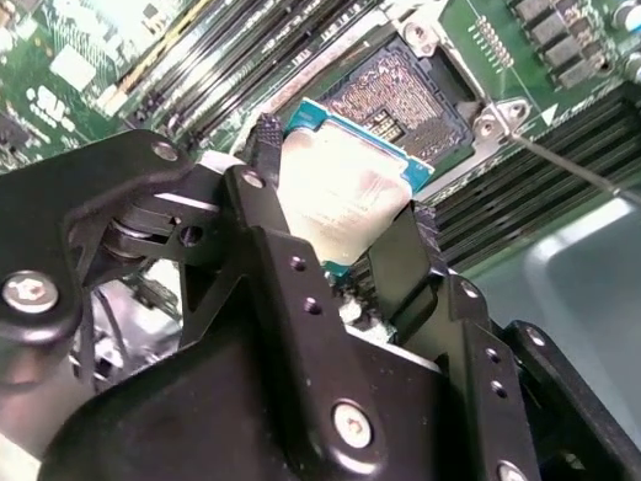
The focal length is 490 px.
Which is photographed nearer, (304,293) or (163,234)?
(304,293)

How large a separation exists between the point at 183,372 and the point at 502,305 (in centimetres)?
18.3

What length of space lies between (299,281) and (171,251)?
0.036 meters

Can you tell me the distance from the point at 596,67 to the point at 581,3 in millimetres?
25

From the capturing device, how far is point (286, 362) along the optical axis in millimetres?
68

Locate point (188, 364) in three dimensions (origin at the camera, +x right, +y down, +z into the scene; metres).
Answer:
(-0.018, 0.017, 0.067)

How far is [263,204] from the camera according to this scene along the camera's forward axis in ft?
0.341

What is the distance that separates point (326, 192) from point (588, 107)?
11.3 cm

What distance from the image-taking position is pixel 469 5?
165 mm

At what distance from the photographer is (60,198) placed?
0.076m

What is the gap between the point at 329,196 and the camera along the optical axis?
0.483 feet

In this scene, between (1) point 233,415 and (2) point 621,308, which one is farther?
(2) point 621,308

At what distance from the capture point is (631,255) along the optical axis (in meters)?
0.196

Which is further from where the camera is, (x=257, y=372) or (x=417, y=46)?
(x=417, y=46)

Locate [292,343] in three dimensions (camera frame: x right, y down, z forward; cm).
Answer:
(-0.4, 1.4, 6.9)

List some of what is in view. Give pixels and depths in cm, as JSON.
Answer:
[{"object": "green motherboard", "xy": [55, 43], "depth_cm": 16.9}, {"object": "cpu", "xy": [352, 193], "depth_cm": 14.7}]

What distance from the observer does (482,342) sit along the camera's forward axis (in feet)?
0.320

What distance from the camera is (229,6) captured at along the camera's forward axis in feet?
0.527
